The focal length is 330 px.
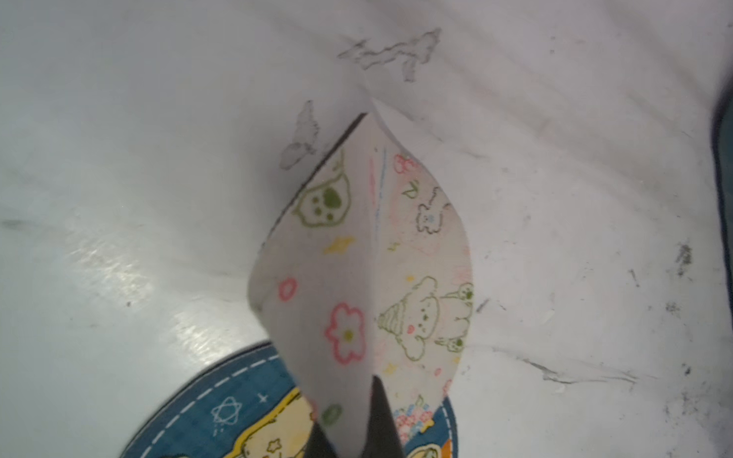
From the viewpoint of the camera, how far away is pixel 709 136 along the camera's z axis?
0.220 m

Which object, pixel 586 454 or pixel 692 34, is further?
pixel 586 454

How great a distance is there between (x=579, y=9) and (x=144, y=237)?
0.729 feet

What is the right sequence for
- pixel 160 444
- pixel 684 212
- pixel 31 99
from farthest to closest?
pixel 684 212 → pixel 160 444 → pixel 31 99

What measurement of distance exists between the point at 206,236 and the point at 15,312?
67 millimetres

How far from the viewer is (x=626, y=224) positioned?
21.2cm

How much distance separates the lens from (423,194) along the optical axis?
157mm

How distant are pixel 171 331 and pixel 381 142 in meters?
0.113

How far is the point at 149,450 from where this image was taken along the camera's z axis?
0.141 m

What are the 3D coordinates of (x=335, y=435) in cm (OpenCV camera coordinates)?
(-0.6, 3.8, 6.9)

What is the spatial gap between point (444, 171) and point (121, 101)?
0.134 metres

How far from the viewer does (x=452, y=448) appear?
8.00 inches

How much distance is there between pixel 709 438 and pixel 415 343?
0.333 metres

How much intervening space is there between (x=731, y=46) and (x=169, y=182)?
0.328m

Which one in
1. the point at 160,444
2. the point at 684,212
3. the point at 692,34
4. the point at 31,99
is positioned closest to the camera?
the point at 31,99

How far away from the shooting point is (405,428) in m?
0.181

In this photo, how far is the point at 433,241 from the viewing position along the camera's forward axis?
0.163 meters

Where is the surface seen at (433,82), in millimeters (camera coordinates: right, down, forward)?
(30, -62, 147)

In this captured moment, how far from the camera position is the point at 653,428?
10.86 inches

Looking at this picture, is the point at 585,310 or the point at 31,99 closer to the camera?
the point at 31,99

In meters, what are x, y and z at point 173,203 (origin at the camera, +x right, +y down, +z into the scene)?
(-0.074, -0.009, 0.125)

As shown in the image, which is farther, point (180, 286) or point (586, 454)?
point (586, 454)

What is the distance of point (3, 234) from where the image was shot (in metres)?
0.110
